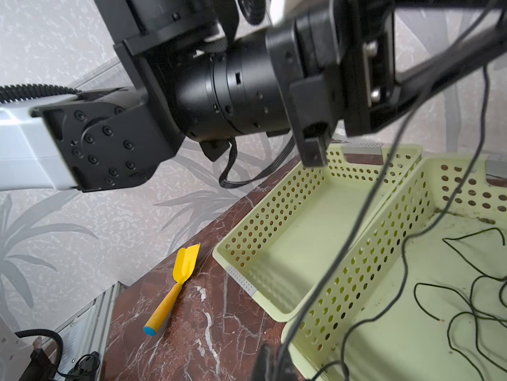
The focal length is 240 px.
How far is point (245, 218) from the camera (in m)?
0.429
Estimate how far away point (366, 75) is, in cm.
11.4
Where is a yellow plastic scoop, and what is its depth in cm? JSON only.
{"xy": [186, 258], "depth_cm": 57.0}
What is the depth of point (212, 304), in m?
0.443
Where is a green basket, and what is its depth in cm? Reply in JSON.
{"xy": [400, 357], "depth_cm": 25.2}
